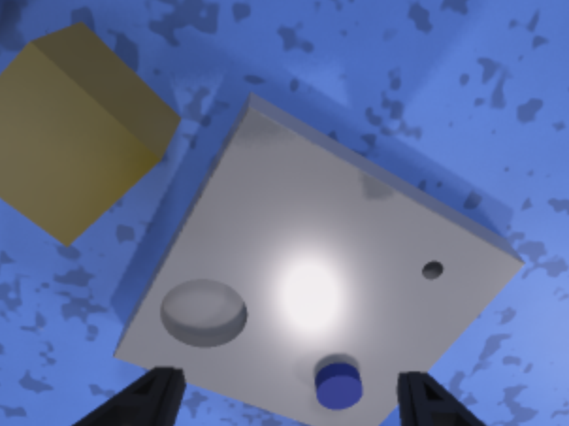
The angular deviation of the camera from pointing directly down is 26 deg.
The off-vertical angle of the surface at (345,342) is 90 deg.
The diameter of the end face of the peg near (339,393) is 1.7 cm.
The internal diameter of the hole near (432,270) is 0.7 cm.
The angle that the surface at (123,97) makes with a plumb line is 0 deg.
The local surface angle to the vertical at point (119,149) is 90 deg.
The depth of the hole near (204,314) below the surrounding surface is 0.6 cm.
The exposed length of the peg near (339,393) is 0.7 cm.
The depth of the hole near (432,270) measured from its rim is 0.6 cm.
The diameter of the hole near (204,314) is 2.9 cm.
